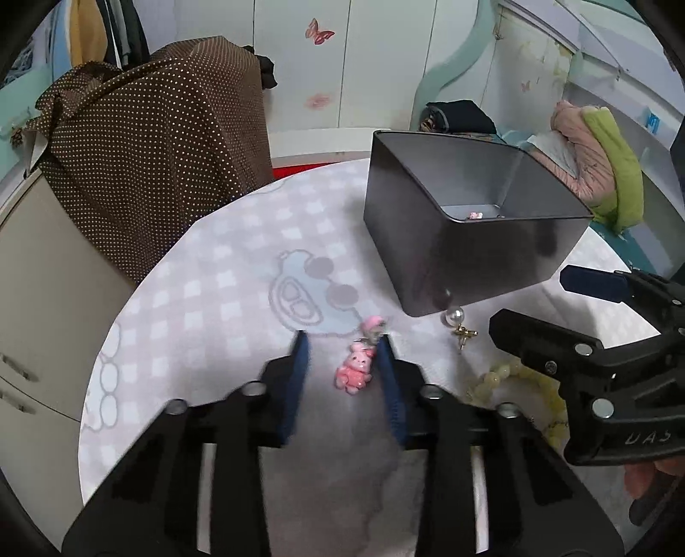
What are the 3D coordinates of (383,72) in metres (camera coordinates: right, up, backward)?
(0.189, 0.941, -0.936)

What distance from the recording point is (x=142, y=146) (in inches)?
13.60

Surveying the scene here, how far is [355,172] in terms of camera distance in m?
0.24

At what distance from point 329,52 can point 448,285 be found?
120.2 centimetres

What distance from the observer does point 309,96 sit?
3.233 feet

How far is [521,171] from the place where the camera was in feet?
0.58

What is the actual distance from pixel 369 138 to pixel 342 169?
38.16 inches

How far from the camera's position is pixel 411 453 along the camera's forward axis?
9.6cm

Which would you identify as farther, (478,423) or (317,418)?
(317,418)

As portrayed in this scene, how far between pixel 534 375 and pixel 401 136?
167mm

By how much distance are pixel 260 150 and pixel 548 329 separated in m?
0.83

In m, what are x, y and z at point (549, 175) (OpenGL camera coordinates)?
(0.163, 0.079, -0.148)

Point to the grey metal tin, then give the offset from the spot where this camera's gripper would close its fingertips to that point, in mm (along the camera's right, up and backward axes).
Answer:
[471, 257], offset (58, 43, 22)

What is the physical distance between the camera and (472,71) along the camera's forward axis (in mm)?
927

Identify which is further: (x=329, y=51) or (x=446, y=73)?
(x=446, y=73)

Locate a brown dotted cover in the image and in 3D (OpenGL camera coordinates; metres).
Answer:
(150, 150), at (-0.368, 0.241, -0.360)

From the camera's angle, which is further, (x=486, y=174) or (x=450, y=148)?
(x=486, y=174)

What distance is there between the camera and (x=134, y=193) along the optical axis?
0.42 meters

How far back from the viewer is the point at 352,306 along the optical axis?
0.475ft

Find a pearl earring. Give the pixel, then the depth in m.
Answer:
[456,319], 0.139 m

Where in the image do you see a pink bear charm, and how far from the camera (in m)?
(354, 369), 0.121 m
